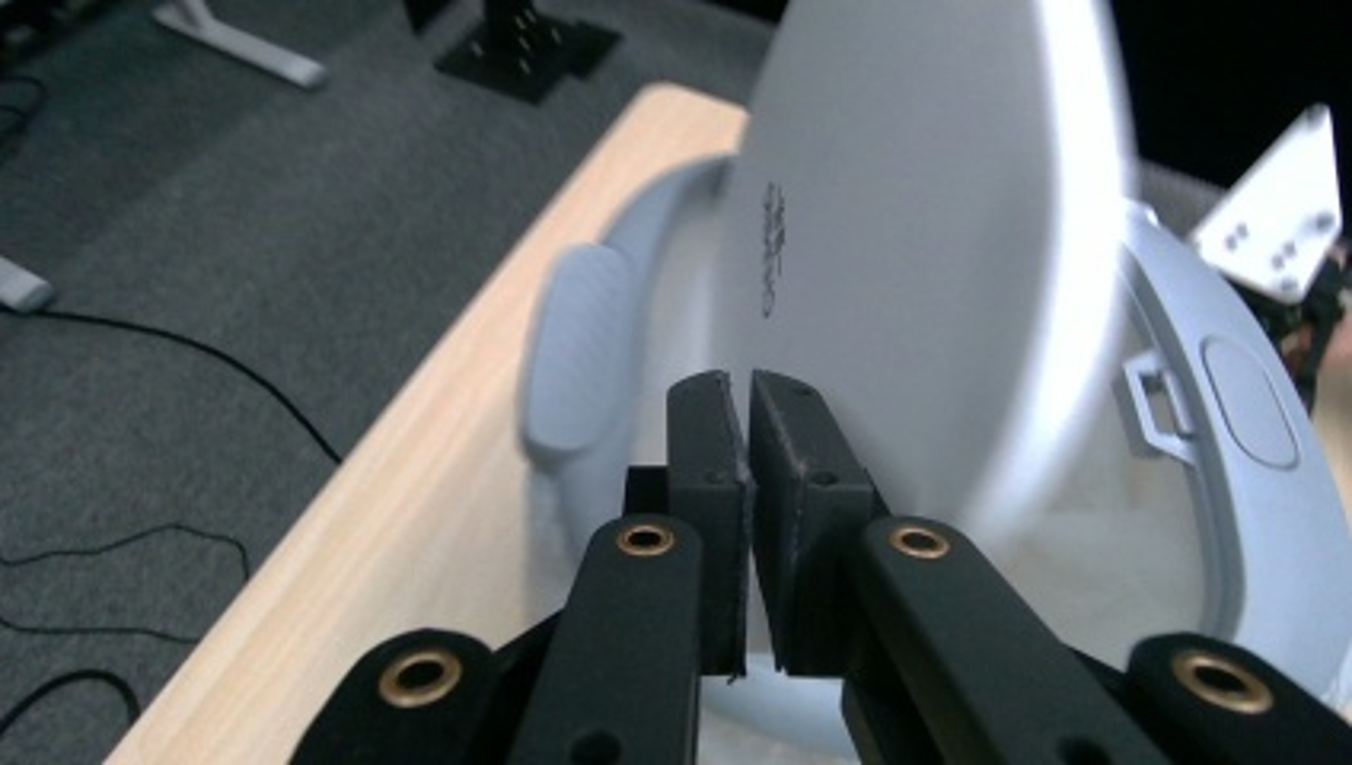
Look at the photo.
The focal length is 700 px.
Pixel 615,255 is 25.2 centimeters above the table.
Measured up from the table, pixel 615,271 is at 25.2 centimeters.
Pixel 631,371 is 25.1 centimeters above the table.
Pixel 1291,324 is 12.5 centimeters above the table.
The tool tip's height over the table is 30.9 centimeters.
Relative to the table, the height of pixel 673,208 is 25.0 centimeters.
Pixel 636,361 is 25.1 centimeters above the table.
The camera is 41.1 centimeters above the table.
